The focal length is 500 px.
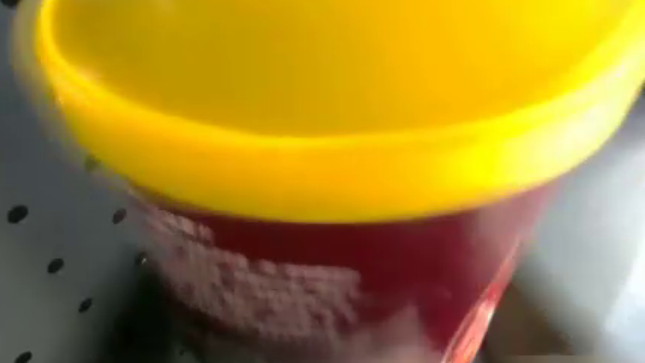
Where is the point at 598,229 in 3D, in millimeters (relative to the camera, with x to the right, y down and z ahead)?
(163, 29, 303)

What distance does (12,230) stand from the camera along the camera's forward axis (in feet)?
0.45

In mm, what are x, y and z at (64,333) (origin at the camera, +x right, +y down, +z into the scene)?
(-92, 54, 165)

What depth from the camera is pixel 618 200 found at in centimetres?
32.0

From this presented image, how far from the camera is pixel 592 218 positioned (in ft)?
1.01

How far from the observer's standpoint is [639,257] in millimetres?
288

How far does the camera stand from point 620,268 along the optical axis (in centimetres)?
28.3

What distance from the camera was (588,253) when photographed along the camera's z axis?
11.42 inches

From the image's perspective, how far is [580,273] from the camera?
0.28m

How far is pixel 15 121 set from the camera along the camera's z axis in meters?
0.12

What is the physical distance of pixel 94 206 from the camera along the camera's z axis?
0.15 m

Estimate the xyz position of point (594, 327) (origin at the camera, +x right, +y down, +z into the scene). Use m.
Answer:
(0.138, 0.075, 0.257)
